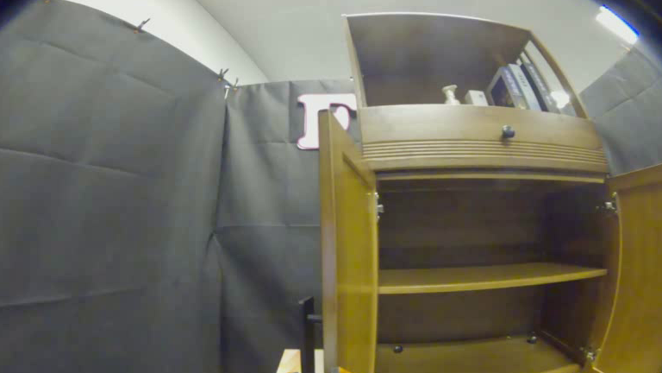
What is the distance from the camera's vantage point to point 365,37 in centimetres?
81.7

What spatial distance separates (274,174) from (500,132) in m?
0.913

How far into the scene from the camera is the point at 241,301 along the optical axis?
3.240 feet

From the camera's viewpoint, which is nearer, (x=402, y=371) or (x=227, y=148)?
(x=402, y=371)

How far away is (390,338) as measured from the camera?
2.601ft

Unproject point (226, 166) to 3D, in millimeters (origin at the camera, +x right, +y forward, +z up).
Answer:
(-464, 1176, 117)

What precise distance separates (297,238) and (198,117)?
74.2 cm

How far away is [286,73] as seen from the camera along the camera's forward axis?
9.336 feet

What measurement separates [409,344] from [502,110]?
0.859 m

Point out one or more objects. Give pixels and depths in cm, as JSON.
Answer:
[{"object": "pale box", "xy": [286, 364], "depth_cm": 62.0}, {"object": "brown shoe cabinet", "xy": [481, 149], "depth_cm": 49.6}]

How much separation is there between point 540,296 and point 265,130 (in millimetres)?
1422

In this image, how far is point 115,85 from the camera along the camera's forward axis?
0.650m

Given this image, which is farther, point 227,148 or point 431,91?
point 227,148

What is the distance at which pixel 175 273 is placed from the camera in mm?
766

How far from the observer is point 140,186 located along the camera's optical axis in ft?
2.346

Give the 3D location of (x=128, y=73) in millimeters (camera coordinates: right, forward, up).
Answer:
(-683, 702, 503)

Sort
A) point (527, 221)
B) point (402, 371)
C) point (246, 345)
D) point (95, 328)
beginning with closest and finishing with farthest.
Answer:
point (95, 328) → point (402, 371) → point (527, 221) → point (246, 345)

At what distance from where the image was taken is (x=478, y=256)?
2.493ft
